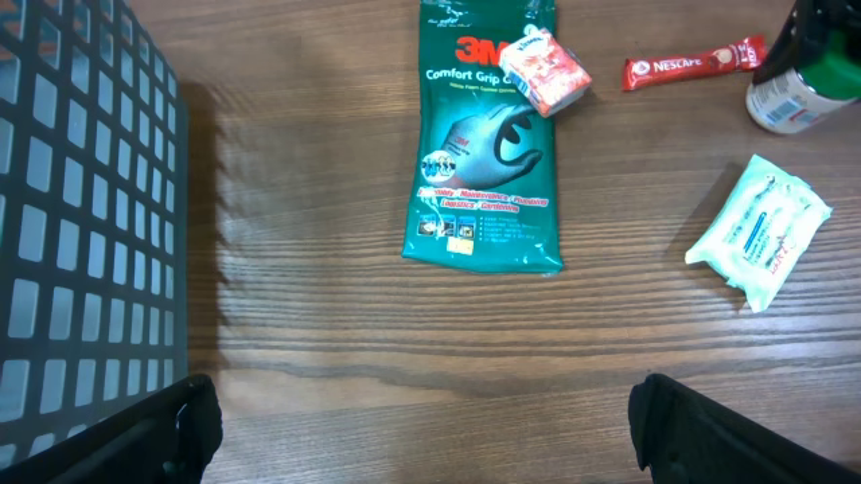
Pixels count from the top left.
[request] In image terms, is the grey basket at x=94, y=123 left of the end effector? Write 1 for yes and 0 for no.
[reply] 1
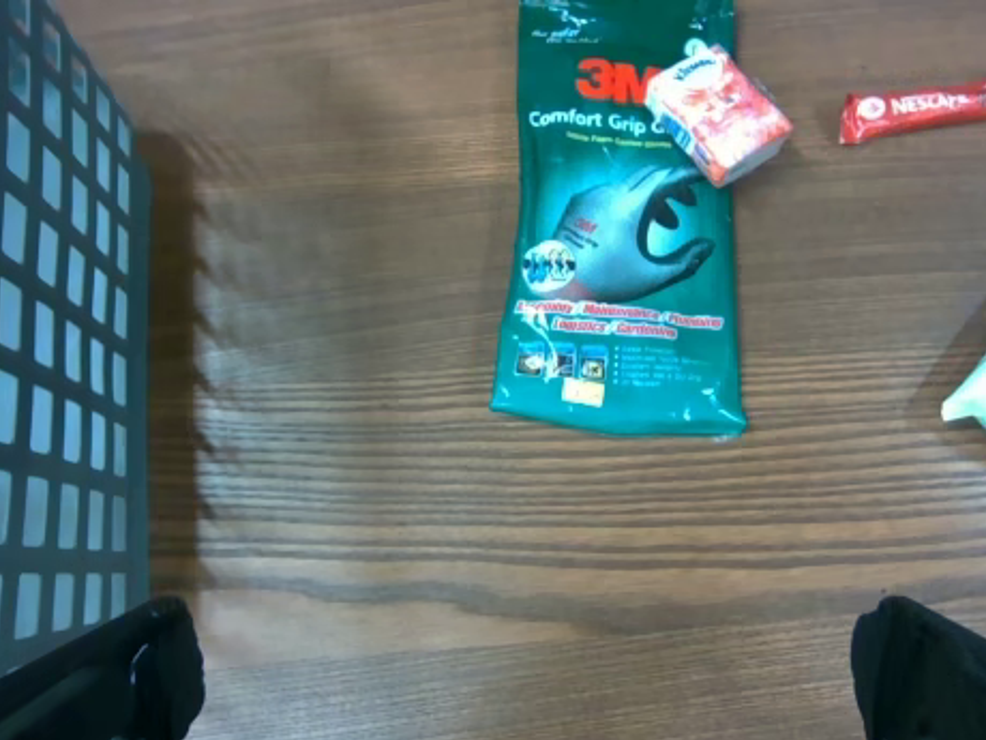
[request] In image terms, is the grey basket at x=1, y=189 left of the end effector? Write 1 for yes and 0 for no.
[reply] 1
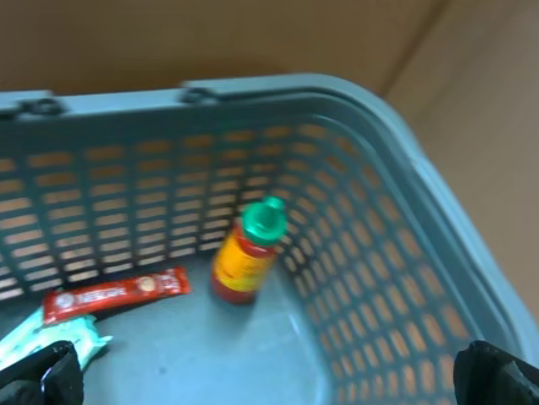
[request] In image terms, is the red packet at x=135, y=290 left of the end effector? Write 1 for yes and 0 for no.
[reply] 1
